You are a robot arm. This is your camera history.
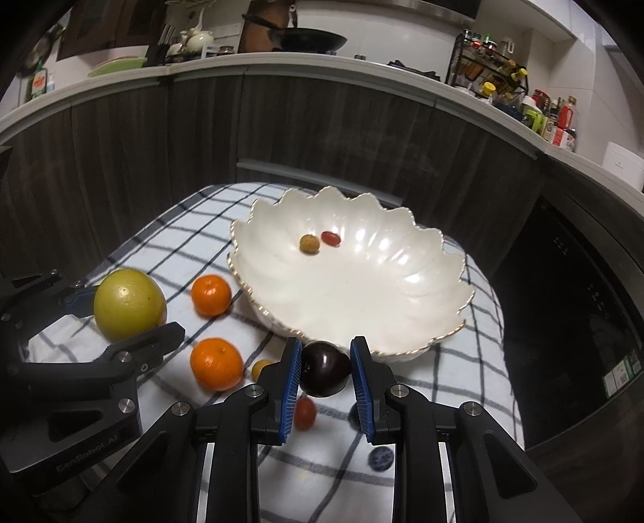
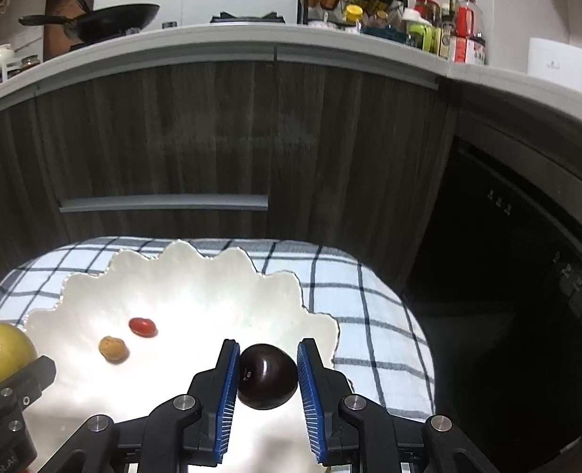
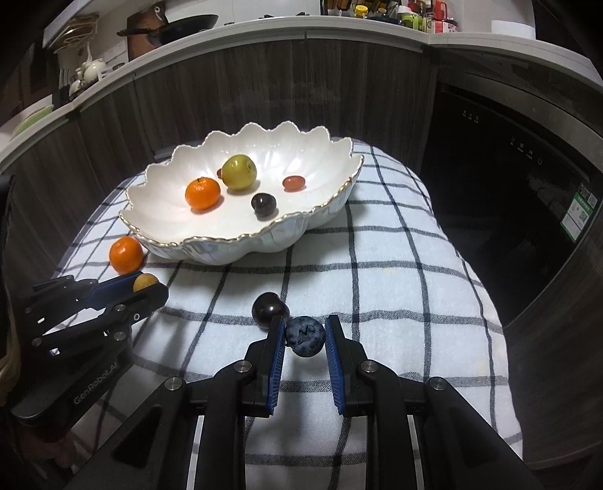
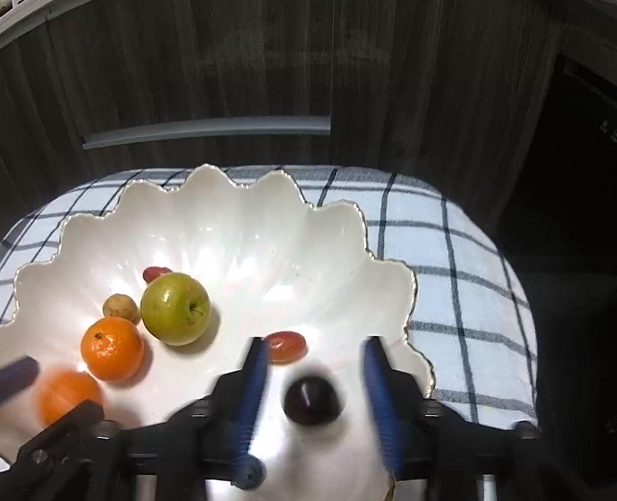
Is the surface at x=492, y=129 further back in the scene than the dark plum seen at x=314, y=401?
yes
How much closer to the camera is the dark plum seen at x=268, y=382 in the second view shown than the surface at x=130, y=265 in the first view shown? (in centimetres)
16.0 centimetres
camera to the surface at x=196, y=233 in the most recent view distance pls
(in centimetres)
approximately 25.7 centimetres
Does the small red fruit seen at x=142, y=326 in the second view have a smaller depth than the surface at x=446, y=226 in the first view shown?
yes
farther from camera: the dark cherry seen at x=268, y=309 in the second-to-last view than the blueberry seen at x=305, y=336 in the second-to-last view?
yes
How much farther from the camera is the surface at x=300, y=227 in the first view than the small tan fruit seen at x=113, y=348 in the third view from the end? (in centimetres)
14.0 centimetres
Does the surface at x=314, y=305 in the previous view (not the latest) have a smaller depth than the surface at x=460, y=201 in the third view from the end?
yes
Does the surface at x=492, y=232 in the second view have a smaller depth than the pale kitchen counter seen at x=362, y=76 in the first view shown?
yes
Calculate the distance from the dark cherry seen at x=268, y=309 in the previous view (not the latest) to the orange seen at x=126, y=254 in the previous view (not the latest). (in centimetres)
approximately 17.7 centimetres
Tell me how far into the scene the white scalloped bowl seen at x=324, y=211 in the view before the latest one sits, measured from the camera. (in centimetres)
approximately 18.5 centimetres
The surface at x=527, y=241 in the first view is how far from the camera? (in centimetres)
approximately 55.1 centimetres
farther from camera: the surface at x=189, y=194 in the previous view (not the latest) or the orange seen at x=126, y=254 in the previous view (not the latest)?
the surface at x=189, y=194 in the previous view (not the latest)
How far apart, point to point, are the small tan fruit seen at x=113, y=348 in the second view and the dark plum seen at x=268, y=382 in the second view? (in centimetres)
approximately 19.8 centimetres
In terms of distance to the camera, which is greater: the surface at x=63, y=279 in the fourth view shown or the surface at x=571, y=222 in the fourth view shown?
the surface at x=571, y=222 in the fourth view shown
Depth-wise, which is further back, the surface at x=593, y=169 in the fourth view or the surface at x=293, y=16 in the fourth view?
the surface at x=293, y=16 in the fourth view
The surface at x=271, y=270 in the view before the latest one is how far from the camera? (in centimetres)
approximately 21.2 centimetres
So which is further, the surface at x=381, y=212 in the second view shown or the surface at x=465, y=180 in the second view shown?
the surface at x=381, y=212 in the second view shown
